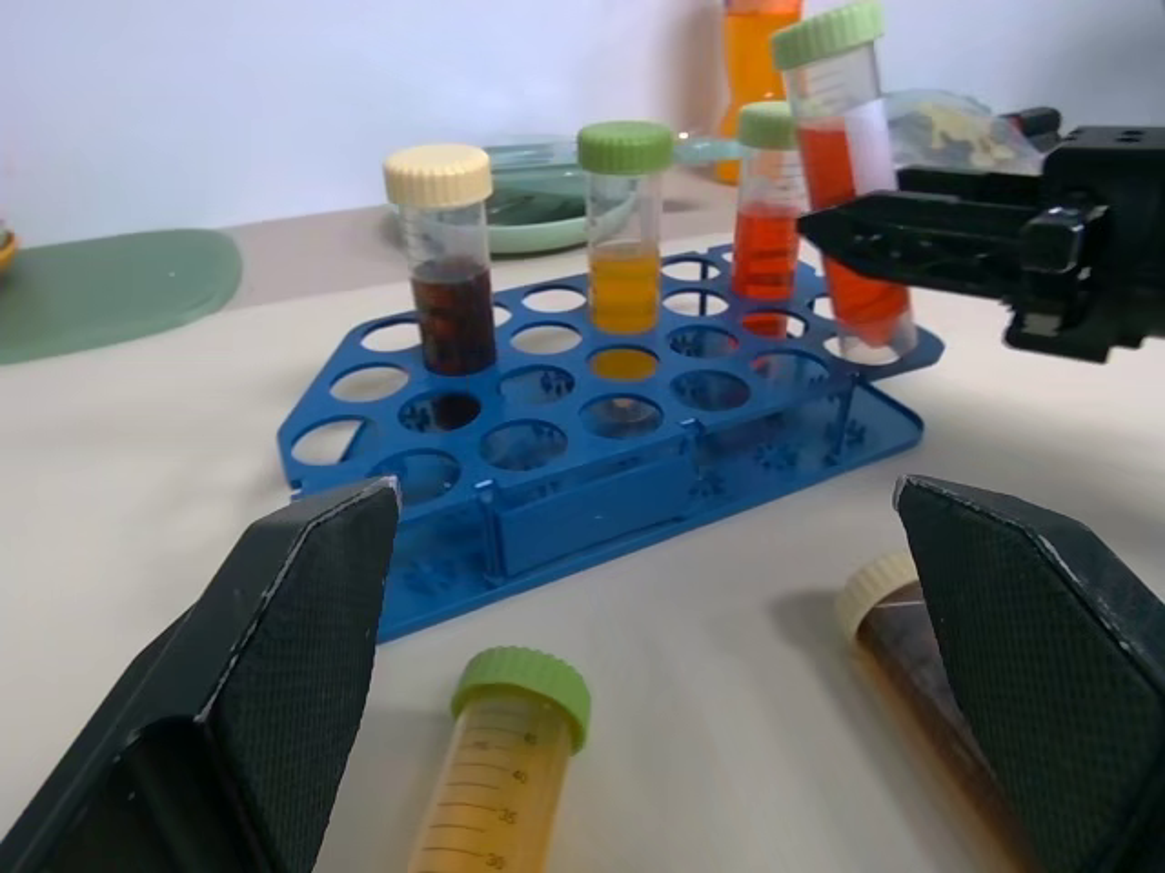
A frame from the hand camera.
grip width for the cream cap @ (426, 177)	32 millimeters
distance between the yellow tube @ (519, 701) and the cream cap @ (426, 177)	153 millimeters
farther object (the green cap @ (499, 668) | the cream cap @ (426, 177))	the cream cap
